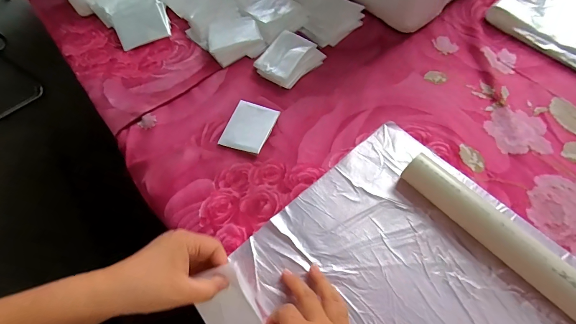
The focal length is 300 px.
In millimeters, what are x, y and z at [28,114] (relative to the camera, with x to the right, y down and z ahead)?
(-1166, -213, 1338)

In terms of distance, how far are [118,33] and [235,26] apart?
215mm

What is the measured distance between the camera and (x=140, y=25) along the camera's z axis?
1.754ft

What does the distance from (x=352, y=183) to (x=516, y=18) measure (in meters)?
0.400

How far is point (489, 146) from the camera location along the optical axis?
1.315 feet

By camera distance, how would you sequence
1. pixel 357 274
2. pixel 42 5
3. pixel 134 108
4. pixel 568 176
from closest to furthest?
pixel 357 274 < pixel 568 176 < pixel 134 108 < pixel 42 5

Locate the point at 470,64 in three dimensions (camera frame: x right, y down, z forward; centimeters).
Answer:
(28.5, -15.2, 46.4)

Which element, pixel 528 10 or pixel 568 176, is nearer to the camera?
pixel 568 176

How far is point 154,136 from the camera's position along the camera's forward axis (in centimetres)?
43.3

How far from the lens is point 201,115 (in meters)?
0.444

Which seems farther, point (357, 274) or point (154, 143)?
point (154, 143)

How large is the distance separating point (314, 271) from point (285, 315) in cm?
6.0

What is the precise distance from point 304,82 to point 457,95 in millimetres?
230

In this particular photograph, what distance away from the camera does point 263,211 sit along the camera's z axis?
37.5 cm

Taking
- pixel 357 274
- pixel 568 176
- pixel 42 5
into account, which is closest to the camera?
pixel 357 274

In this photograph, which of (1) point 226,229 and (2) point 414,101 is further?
(2) point 414,101

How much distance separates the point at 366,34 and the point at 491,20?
0.689 ft

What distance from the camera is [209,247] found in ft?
0.961

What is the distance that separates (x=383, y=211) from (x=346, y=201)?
4.6cm

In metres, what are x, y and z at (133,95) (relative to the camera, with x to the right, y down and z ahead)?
(-0.247, -0.107, 0.477)

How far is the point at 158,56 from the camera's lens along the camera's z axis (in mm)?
518

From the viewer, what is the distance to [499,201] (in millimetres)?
369

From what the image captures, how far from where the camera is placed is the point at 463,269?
13.00 inches
